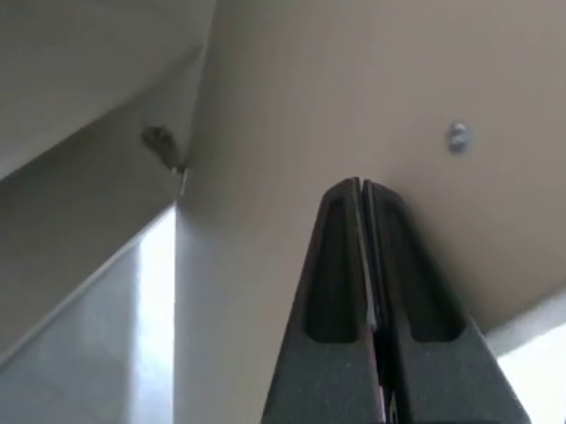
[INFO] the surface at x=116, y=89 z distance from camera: 40.7 cm
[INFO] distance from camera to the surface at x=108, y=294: 71.7 cm
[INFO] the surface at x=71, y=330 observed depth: 67.9 cm
